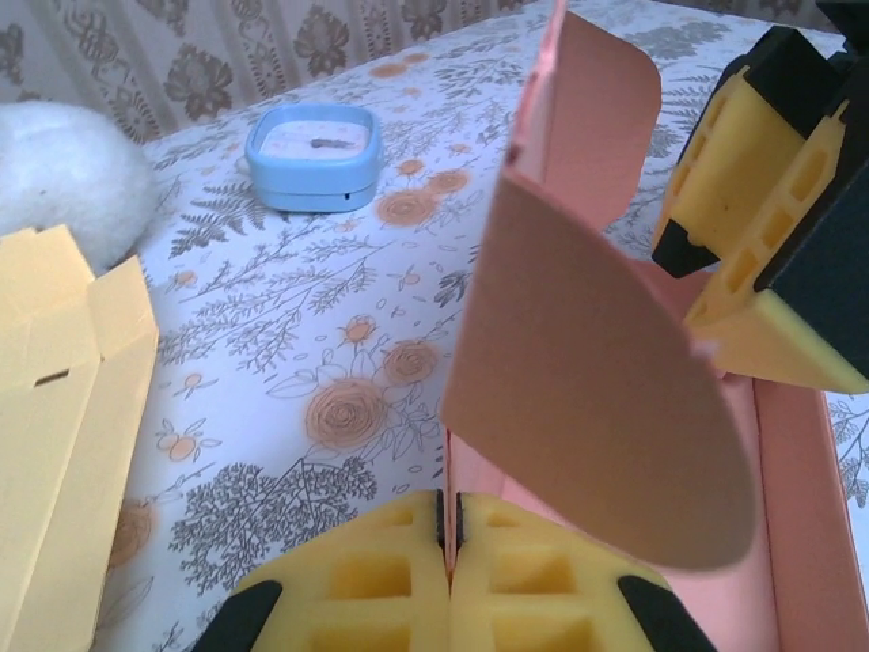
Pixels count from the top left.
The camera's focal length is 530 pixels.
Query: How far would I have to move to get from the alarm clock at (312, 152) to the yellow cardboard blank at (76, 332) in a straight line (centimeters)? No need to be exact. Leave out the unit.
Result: 19
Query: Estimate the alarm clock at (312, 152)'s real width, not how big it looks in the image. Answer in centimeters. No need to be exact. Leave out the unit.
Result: 9
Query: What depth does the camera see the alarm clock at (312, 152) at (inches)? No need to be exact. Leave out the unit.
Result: 15
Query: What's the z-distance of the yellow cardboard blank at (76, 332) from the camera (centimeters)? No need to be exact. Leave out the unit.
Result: 28
